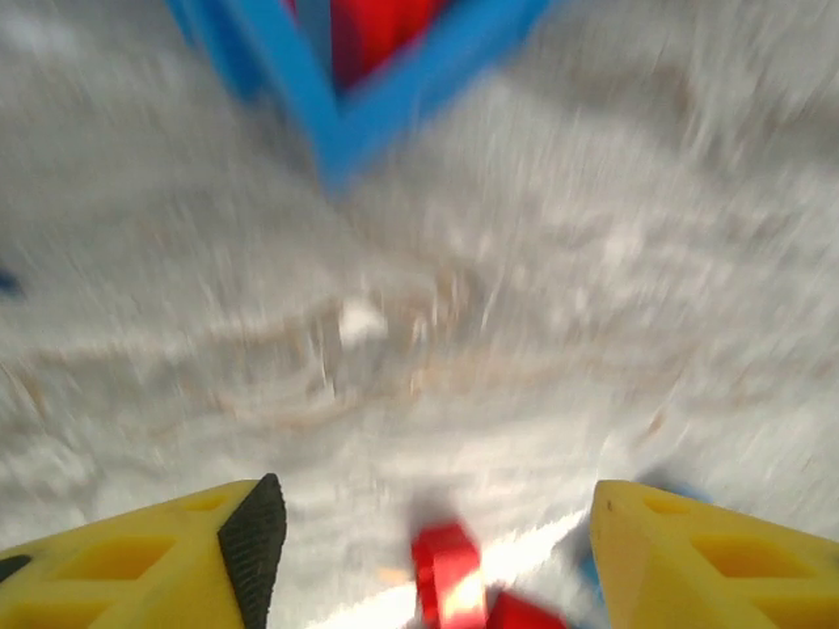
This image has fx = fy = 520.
Relative to the claw's center line in the wrist camera, how far up or down is the red lego near column 447, row 557?
Answer: 0.106 m down
I want to know the distance between the gripper fingertips and the blue bin near column 254, row 45.
Answer: about 0.123 m
What lateral offset separates the red lego near column 447, row 557 from the gripper's fingertips?
Answer: 0.007 m right
How far ahead of the fingertips, along the approach axis, is the red lego near column 447, row 557?
Answer: about 0.076 m
